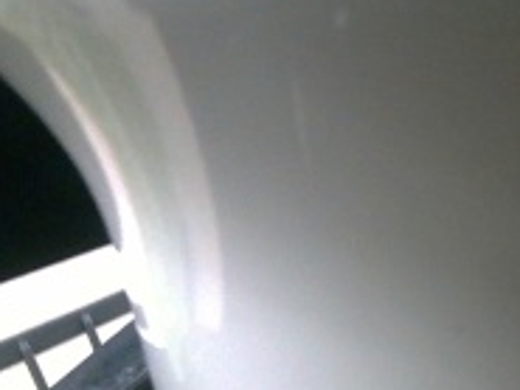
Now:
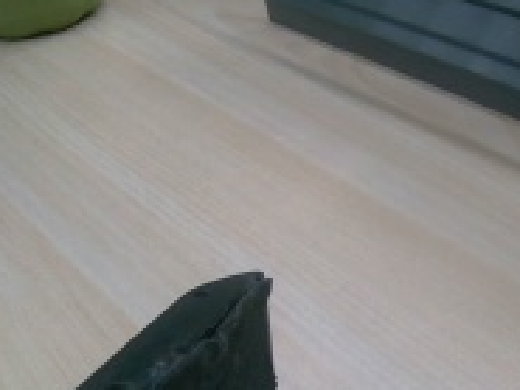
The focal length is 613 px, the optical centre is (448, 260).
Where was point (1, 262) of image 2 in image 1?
out of view
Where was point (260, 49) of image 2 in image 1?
out of view
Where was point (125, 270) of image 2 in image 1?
out of view
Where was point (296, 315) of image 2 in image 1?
out of view
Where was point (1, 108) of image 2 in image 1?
out of view
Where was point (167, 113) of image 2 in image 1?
out of view
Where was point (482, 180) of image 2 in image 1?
out of view
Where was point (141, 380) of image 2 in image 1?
on the gripper
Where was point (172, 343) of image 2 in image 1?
on the gripper
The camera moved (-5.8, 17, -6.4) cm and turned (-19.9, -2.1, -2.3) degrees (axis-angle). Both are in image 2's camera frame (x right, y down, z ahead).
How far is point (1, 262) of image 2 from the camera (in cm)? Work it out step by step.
In image 1: out of view, so can't triangulate
Depth ≈ 19.1 cm
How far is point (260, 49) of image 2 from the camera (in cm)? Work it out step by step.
In image 1: out of view, so can't triangulate
Depth ≈ 28.2 cm
